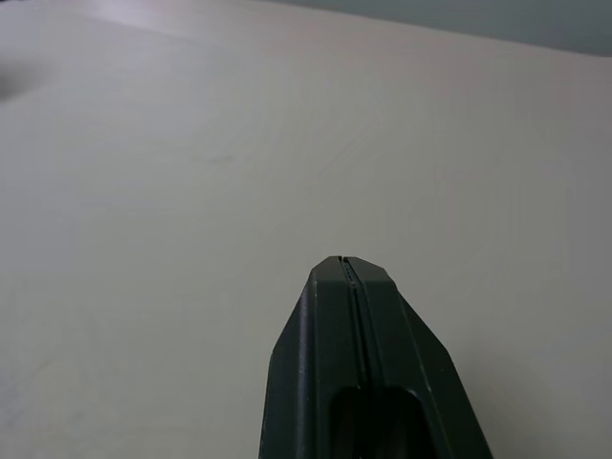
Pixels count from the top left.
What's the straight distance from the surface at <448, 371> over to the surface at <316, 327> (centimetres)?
2.3 cm
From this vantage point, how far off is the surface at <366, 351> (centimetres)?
6.2 cm
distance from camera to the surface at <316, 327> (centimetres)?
6.4 cm
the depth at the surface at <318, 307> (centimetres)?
6.8 cm
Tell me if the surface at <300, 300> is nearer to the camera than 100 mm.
Yes
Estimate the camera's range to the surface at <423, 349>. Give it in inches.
2.5 in
